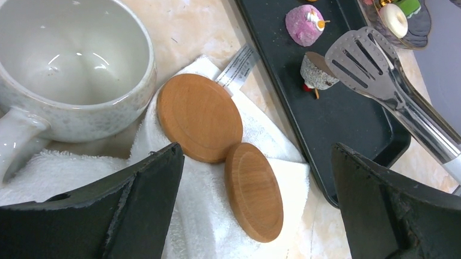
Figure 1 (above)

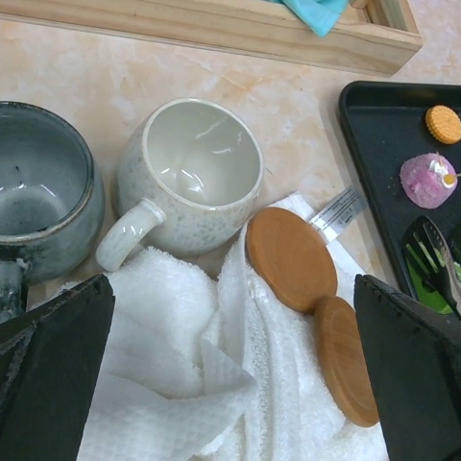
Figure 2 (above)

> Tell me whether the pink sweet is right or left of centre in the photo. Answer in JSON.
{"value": "right"}
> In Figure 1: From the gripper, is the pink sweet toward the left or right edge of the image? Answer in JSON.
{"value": "right"}
